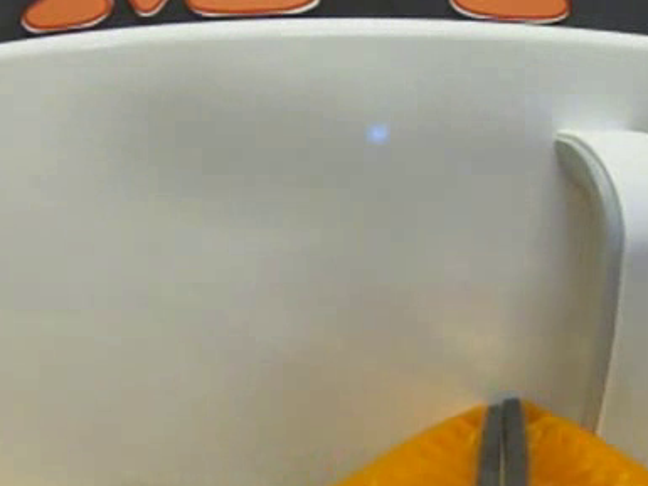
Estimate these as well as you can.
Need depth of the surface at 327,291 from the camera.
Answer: 5.6 inches
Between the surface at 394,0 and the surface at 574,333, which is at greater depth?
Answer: The surface at 394,0
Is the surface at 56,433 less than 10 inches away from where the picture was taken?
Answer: Yes
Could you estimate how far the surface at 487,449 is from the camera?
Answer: 4.8 inches
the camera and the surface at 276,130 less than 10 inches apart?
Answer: Yes
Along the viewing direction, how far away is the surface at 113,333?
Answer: 5.8 inches
